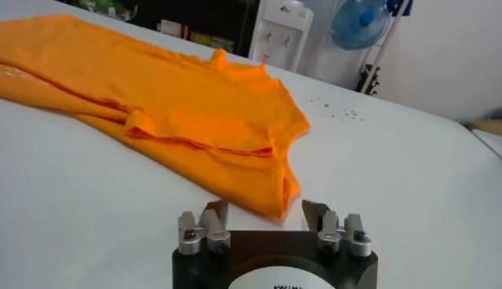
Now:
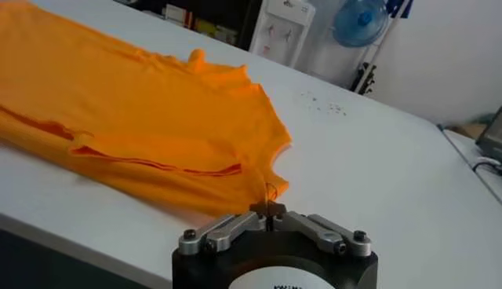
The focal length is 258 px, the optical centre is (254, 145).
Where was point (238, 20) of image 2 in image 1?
[235, 31]
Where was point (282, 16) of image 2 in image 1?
[280, 22]
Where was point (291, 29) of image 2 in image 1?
[289, 35]
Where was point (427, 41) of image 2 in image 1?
[430, 38]
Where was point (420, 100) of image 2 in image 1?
[428, 99]
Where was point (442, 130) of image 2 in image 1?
[471, 130]
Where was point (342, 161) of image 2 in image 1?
[370, 176]
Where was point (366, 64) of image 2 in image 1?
[369, 66]
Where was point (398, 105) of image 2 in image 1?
[405, 106]
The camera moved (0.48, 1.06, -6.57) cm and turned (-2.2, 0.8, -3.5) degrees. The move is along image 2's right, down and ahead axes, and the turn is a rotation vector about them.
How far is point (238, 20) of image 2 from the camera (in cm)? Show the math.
In image 1: (235, 31)
Lens distortion: small
Corrected for the turn = (235, 31) rotated by (2.2, -0.8, 3.5) degrees = (238, 18)
Parallax in y = 18 − 20 = -2 px, too small to triangulate
Depth by eye ≈ 180.2 cm
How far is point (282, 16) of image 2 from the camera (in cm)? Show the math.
In image 1: (280, 22)
Lens distortion: small
Corrected for the turn = (280, 22) rotated by (2.2, -0.8, 3.5) degrees = (285, 12)
Parallax in y = 12 − 16 = -4 px, too small to triangulate
Depth by eye ≈ 142.4 cm
